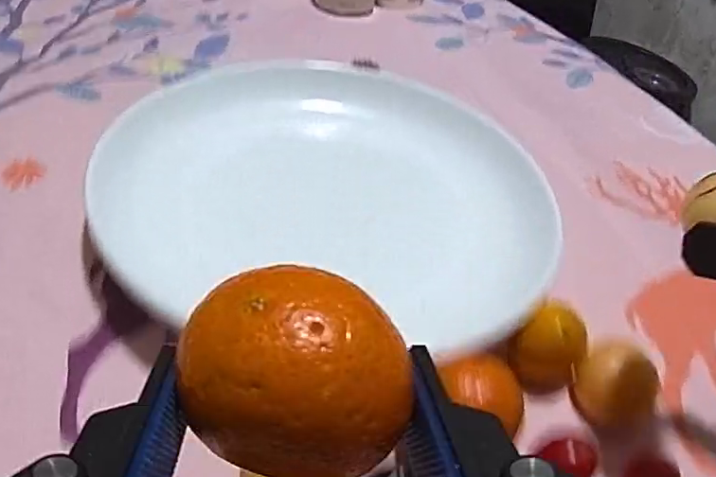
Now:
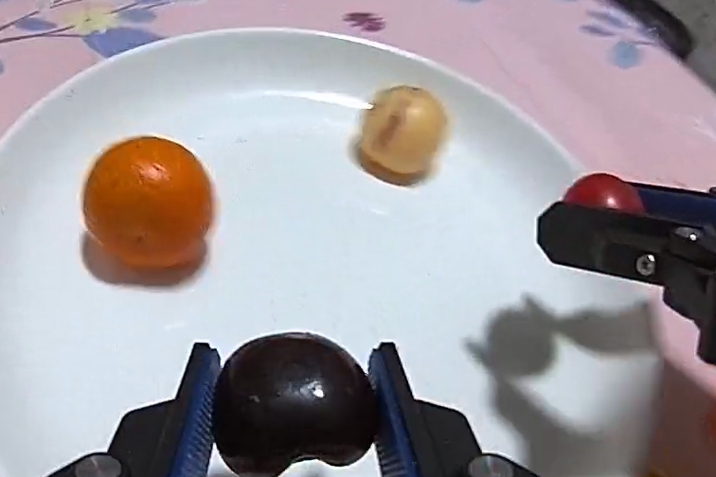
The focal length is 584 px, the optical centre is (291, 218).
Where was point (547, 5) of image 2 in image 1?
[517, 47]
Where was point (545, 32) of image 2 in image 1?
[511, 67]
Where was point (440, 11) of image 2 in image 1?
[429, 57]
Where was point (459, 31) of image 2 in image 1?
[440, 69]
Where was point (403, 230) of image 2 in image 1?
[384, 182]
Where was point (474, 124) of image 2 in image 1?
[436, 119]
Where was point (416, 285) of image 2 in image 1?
[391, 211]
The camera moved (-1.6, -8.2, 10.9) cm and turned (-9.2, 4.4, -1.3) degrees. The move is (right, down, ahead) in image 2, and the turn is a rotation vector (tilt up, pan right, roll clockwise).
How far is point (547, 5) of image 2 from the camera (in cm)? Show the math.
Match in image 1: (517, 47)
Lens distortion: too large to triangulate
Estimated depth ≈ 42.5 cm
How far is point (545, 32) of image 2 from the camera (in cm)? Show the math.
Match in image 1: (511, 67)
Lens distortion: too large to triangulate
Estimated depth ≈ 39.2 cm
